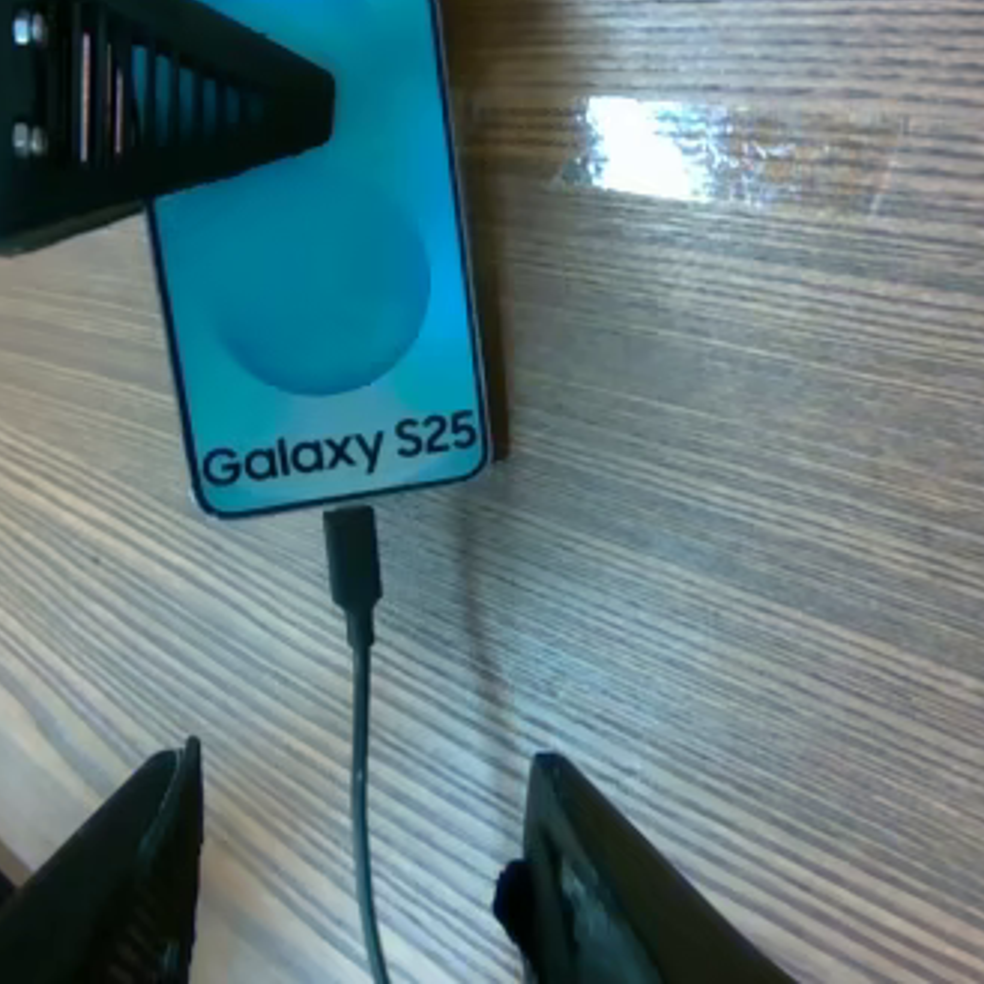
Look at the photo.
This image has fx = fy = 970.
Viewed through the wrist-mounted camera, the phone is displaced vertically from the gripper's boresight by 16 mm up.
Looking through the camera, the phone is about 216 mm away.
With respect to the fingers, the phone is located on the left.
